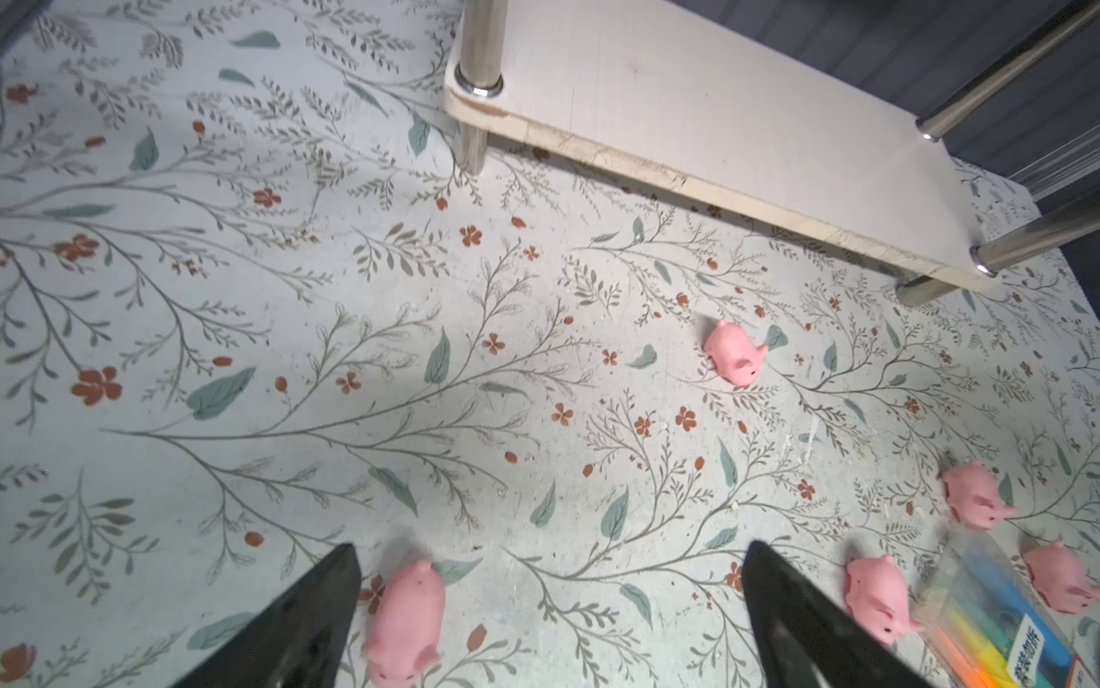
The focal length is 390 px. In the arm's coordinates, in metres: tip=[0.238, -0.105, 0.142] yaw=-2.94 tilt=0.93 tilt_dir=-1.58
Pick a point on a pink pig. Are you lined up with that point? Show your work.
Pink pig: pixel (403, 636)
Spot straight below the gripper: (479, 551)
Offset right in the image ≈ -0.034 m
Offset up in the image ≈ -0.030 m
Image right, in the arm's axes = (cos(yaw), sin(yaw)) = (cos(-2.94), sin(-2.94)) = (-0.980, -0.200)
Image up, in the arm's axes = (-sin(yaw), cos(yaw)) = (0.200, -0.980)
Move = offset right × image right + offset up × image up = -0.034 × (-0.980, -0.200) + (-0.030) × (0.200, -0.980) = (0.027, 0.036) m
Target = tip + move = (0.238, -0.105) + (0.027, 0.036) = (0.265, -0.069) m
Length of the move = √(0.027² + 0.036²) = 0.045 m
Lined up (within 0.02 m)? 0.045 ≥ 0.02, so no
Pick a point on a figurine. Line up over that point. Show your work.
Figurine: pixel (975, 503)
Spot straight below the gripper: (479, 551)
Offset right in the image ≈ 0.382 m
Offset up in the image ≈ 0.027 m
Image right, in the arm's axes = (cos(yaw), sin(yaw)) = (cos(-2.94), sin(-2.94)) = (-0.980, -0.200)
Image up, in the arm's axes = (-sin(yaw), cos(yaw)) = (0.200, -0.980)
Move = offset right × image right + offset up × image up = 0.382 × (-0.980, -0.200) + 0.027 × (0.200, -0.980) = (-0.369, -0.103) m
Target = tip + move = (0.238, -0.105) + (-0.369, -0.103) = (-0.131, -0.208) m
Length of the move = √((-0.369)² + (-0.103)²) = 0.383 m
Lined up before the move (within 0.02 m)? 0.383 ≥ 0.02, so no
